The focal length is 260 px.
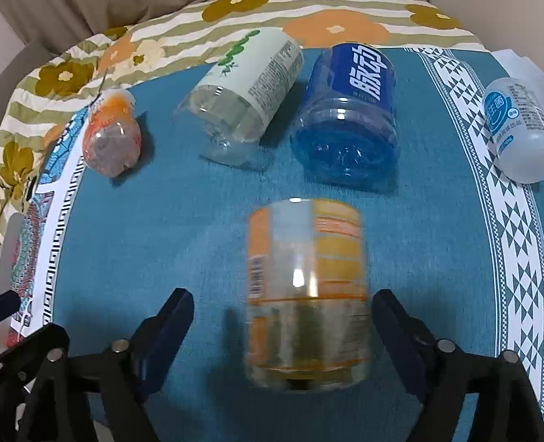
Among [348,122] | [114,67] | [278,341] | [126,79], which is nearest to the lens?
[278,341]

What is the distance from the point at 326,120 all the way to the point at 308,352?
0.354 feet

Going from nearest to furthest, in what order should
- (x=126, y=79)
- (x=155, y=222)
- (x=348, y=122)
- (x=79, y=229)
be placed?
(x=348, y=122), (x=155, y=222), (x=79, y=229), (x=126, y=79)

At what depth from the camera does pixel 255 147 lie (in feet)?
0.62

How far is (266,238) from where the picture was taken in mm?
105

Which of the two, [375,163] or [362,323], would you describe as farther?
[375,163]

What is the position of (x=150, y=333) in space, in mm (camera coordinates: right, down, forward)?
(-43, 39, 76)

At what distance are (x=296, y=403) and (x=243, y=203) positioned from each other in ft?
0.45

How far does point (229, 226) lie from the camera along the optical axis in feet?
0.57

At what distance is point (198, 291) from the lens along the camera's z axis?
0.529 feet

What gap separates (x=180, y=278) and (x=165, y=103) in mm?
197

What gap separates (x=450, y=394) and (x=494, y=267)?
0.13 m

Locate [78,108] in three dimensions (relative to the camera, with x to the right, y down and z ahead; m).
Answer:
(-0.736, -0.428, 0.685)

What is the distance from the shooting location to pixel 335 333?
88 millimetres

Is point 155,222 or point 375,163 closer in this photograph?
point 375,163

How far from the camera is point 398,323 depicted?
0.08 m

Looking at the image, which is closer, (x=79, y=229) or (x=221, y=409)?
(x=221, y=409)

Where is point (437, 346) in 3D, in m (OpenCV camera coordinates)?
(0.055, 0.042, 0.064)

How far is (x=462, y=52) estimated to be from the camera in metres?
0.21

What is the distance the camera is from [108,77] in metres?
0.70

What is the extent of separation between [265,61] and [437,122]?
14.9 centimetres

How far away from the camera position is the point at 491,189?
0.468ft

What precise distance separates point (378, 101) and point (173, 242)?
0.540 feet
